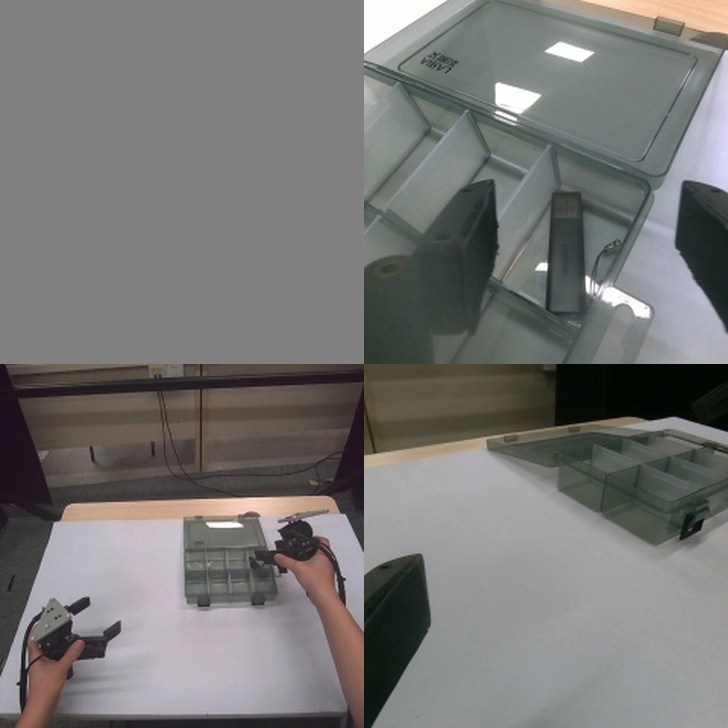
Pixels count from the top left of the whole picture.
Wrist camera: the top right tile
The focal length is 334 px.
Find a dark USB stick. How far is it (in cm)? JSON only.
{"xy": [566, 252], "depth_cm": 15.7}
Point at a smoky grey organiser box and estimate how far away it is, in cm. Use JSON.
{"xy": [436, 167], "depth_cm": 16.1}
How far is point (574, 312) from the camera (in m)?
0.145
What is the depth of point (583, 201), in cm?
17.9
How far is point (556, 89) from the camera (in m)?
0.220
